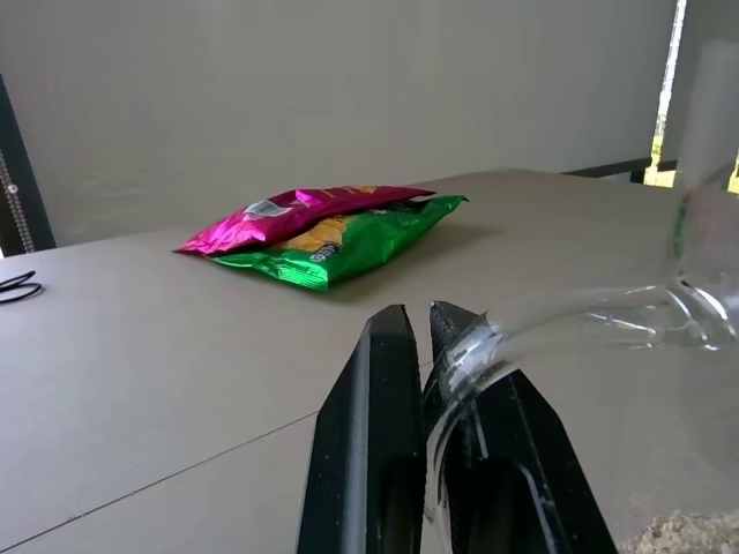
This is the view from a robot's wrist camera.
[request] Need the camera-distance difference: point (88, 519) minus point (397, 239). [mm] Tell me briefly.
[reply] -216 millimeters, approximately.
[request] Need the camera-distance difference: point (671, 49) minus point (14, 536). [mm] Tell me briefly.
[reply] 895 millimeters, approximately.
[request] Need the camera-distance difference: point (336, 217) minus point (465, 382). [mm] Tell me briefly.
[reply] 304 millimeters, approximately.
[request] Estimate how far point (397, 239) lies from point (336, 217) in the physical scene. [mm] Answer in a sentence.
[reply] That's roughly 55 millimeters.
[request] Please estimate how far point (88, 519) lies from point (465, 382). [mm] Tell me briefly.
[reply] About 139 millimeters, straight-line.
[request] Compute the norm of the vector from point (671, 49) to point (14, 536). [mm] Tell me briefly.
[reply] Somewhere around 1351 millimeters.
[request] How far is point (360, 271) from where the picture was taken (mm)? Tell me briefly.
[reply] Somewhere near 325 millimeters.
